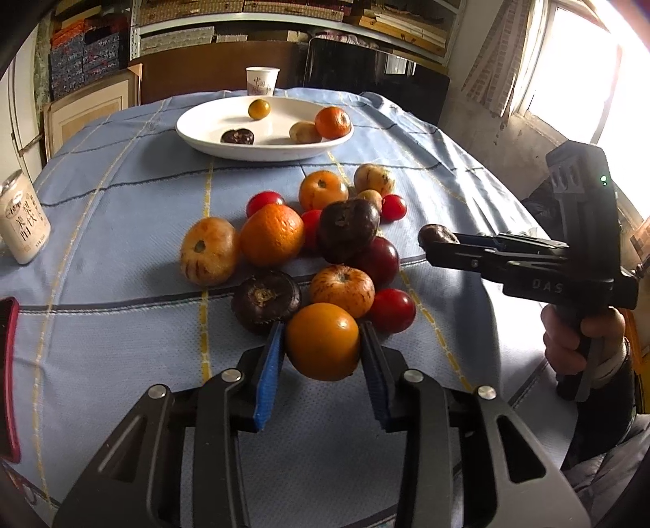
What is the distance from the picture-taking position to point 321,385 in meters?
0.13

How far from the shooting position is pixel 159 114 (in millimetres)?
374

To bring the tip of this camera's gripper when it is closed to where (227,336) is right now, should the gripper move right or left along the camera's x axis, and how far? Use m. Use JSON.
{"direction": "left", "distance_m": 0.058}

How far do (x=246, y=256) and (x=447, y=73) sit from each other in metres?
1.92

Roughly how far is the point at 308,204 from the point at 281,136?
0.19 metres

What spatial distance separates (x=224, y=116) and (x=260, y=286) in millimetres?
354

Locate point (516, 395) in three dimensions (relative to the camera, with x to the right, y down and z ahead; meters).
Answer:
(0.151, 0.098, 0.129)

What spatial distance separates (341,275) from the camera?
0.511 feet

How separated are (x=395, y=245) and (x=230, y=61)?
1.31 m

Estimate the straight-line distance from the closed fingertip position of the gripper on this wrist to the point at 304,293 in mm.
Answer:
47

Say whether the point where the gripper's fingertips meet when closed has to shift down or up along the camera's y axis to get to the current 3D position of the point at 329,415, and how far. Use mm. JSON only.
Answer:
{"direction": "down", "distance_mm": 46}

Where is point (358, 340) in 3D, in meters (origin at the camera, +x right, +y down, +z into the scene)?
(0.017, 0.034, 0.111)

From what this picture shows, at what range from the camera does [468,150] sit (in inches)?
52.12

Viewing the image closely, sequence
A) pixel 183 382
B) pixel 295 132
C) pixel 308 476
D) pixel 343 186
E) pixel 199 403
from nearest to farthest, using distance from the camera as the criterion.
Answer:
pixel 199 403 < pixel 308 476 < pixel 183 382 < pixel 343 186 < pixel 295 132

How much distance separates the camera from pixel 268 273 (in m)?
0.16

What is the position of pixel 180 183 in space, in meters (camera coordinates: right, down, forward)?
(-0.154, -0.092, 0.230)

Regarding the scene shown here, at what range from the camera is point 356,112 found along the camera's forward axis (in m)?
0.51

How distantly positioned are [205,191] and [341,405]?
0.23 m

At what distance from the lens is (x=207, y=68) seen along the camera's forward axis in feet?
2.80

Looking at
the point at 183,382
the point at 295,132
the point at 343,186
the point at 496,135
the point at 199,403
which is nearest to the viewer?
the point at 199,403

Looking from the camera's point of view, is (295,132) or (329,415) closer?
(329,415)

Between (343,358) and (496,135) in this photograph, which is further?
(496,135)

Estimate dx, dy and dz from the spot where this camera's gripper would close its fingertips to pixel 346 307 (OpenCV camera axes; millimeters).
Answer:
(15, -12, 14)

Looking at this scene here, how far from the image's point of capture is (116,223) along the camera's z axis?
18.1 cm

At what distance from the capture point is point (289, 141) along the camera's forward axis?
0.32 m

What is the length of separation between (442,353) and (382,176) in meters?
0.17

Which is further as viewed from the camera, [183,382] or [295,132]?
[295,132]
